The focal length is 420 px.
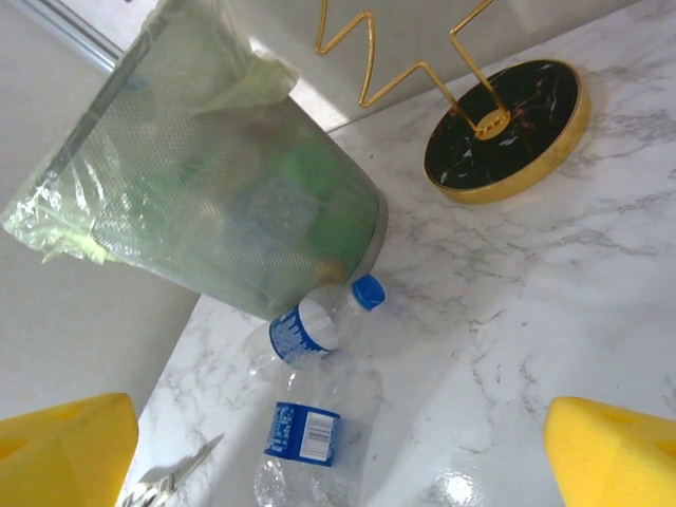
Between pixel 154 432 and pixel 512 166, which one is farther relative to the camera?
pixel 154 432

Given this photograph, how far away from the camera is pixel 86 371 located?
67.6 centimetres

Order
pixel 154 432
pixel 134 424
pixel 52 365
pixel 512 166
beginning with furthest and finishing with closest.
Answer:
pixel 52 365, pixel 154 432, pixel 512 166, pixel 134 424

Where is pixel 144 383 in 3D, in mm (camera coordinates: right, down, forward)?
(-345, 226, 736)

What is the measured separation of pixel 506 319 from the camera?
0.305m

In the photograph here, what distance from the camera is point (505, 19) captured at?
0.434 metres

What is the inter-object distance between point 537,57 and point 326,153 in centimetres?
24.0

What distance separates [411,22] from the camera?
475mm

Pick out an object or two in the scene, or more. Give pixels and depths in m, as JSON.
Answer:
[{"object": "labelled bottle", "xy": [308, 433], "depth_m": 0.325}]

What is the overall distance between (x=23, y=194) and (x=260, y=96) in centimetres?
19.3

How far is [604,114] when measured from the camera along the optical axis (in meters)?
0.333

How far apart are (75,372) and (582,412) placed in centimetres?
76.8

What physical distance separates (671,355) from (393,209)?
0.955 feet

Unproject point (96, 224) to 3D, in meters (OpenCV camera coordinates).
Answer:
(-0.189, -0.025, 0.323)

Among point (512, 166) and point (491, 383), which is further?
point (512, 166)

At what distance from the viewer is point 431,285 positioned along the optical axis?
0.373 m

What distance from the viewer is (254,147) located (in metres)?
0.344

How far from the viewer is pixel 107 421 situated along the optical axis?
3.26 inches
